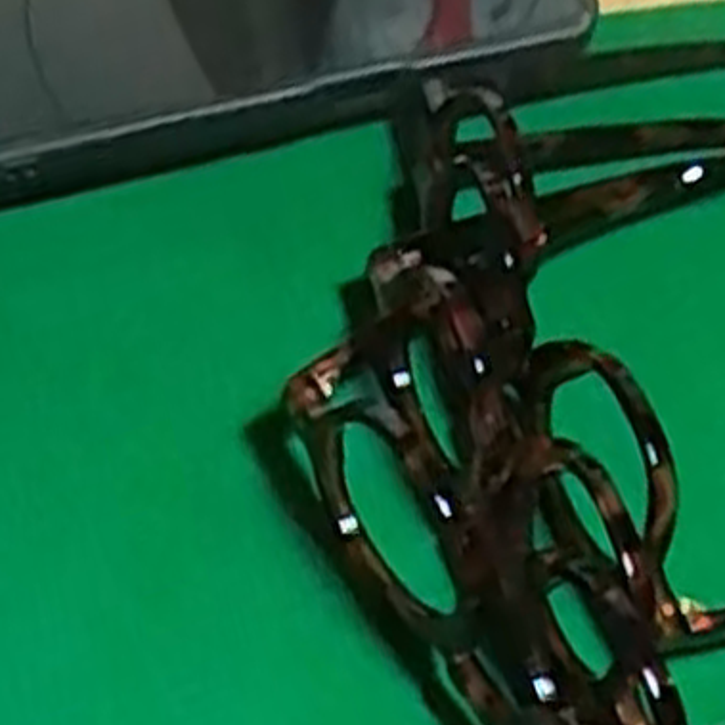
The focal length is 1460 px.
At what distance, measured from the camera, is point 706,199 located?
336 millimetres

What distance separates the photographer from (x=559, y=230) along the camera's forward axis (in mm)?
327

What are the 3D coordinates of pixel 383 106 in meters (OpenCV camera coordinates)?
(0.005, -0.061, 0.341)

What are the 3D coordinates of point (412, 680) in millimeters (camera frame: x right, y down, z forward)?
(9, 59, 278)

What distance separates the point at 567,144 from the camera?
338mm

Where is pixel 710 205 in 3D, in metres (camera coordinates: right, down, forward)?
(0.080, -0.036, 0.336)

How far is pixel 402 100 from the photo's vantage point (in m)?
0.34

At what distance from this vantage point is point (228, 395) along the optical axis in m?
0.30

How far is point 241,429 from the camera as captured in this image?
0.30 meters

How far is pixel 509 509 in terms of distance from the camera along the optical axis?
0.926ft

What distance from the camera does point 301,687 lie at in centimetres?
27.9

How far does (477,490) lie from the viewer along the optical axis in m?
0.28
